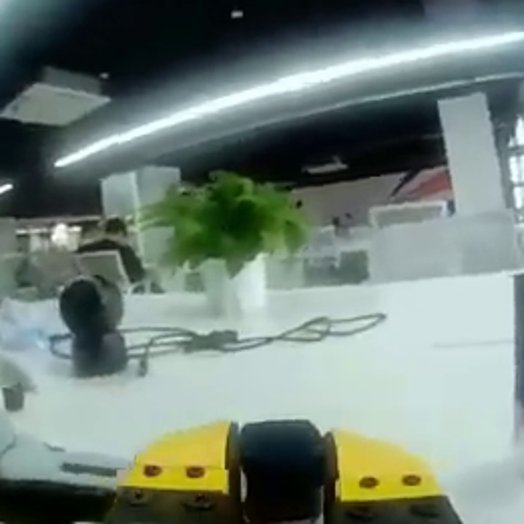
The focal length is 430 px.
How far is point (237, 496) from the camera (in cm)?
8.3
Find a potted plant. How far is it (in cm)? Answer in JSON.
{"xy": [223, 223], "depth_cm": 86.1}
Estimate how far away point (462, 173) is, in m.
4.515
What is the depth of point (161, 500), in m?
0.066
